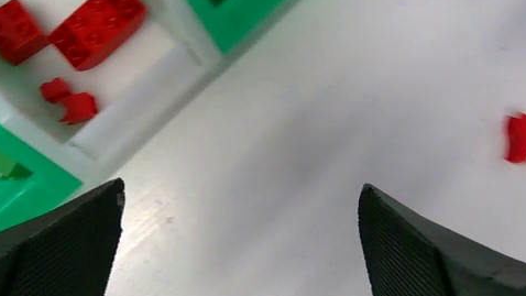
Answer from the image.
Laying a cloth over one half of the frame, left or right, which half leaves the red plastic brick near x=107, y=20 uncovered? -> right
If the red plastic brick near x=107, y=20 were set centered on the small red lego near x=83, y=109, would some of the small red lego near x=83, y=109 still show around it when seen from above? -> no
If a list named the small red lego near x=83, y=109 as the bulky one and the red plastic brick near x=107, y=20 as the compact one, would the list contain an error? -> yes
If someone accidentally deleted half the image and the small red lego near x=83, y=109 vanished, which half went, left or right? -> left
For a grab at the centre of this view, which way should the robot correct to get the red plastic brick near x=107, y=20, left or right? -> left
